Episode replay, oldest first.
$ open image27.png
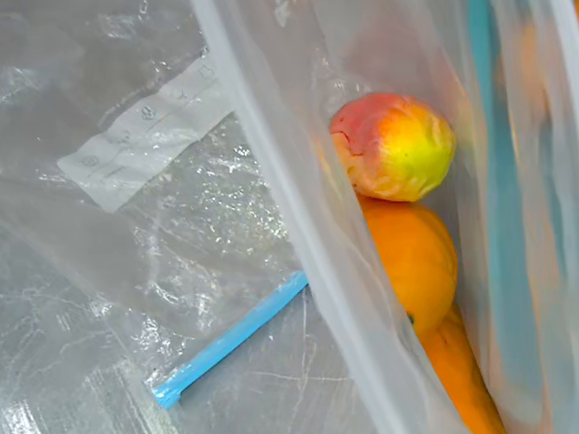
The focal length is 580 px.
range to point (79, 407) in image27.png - 41.8 centimeters.
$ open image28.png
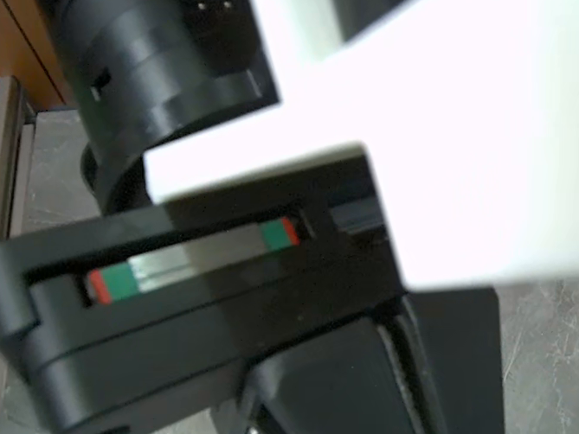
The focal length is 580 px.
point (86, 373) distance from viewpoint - 8.9 centimeters.
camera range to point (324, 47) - 5.5 centimeters.
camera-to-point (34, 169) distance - 62.8 centimeters.
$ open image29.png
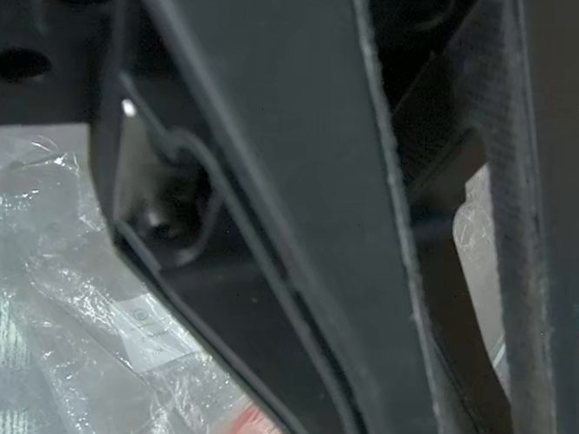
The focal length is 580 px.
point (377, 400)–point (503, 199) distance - 3.4 centimeters.
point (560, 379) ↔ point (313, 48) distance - 5.0 centimeters.
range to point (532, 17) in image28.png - 3.5 centimeters.
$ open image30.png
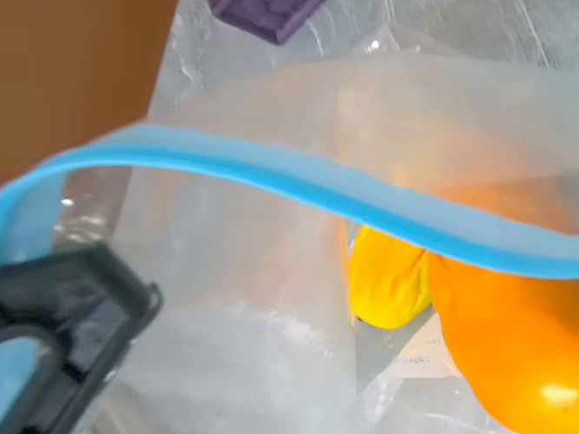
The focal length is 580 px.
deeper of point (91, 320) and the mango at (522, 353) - The mango at (522, 353).
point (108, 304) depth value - 11.3 centimeters.
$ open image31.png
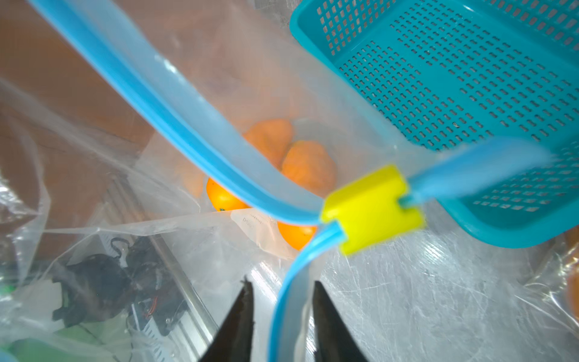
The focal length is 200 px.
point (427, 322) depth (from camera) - 24.1 centimeters.
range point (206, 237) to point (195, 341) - 16.5 centimeters.
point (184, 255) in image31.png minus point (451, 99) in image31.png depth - 13.2 centimeters.
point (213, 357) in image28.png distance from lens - 9.1 centimeters.
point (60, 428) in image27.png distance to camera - 41.5 centimeters.
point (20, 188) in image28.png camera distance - 63.4 centimeters.
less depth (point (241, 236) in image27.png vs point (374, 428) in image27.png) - Point (374, 428) in image27.png.
